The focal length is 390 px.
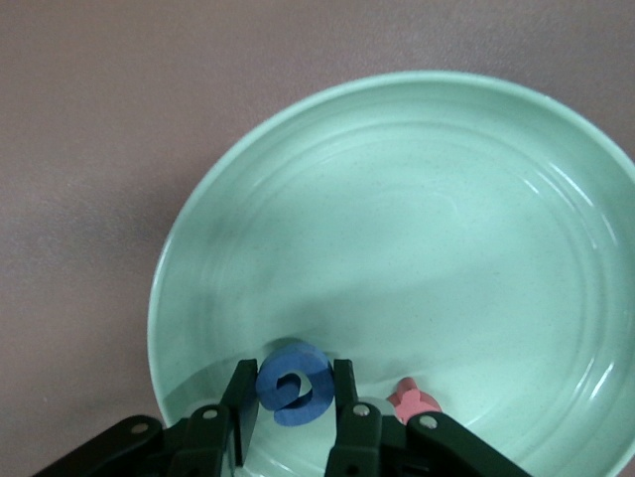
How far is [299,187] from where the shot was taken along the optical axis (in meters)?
0.150

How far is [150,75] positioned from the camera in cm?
14.8

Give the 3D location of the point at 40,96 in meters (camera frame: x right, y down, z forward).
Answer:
(-0.110, -0.056, 0.150)

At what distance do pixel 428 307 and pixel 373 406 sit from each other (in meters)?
0.058

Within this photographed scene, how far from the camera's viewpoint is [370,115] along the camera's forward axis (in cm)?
13.7

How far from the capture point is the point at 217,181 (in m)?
0.136

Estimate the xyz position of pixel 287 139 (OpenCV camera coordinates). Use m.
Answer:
(-0.012, -0.036, 0.137)

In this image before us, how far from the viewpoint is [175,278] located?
0.145 meters

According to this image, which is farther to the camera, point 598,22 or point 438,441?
point 598,22

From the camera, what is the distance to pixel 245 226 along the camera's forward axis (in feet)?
0.500

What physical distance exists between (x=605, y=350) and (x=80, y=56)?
0.238 m

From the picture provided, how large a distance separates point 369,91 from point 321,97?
1.6 centimetres

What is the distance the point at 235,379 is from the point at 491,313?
0.108m

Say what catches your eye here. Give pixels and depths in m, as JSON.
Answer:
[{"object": "pale green plate", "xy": [417, 199], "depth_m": 0.153}, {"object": "red letter", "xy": [415, 401], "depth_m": 0.166}, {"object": "blue letter", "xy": [296, 385], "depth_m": 0.150}]

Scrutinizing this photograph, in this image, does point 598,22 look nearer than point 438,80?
No

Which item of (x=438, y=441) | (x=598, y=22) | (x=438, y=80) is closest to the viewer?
(x=438, y=441)

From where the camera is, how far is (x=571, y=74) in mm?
148

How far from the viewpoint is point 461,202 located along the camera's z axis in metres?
0.153
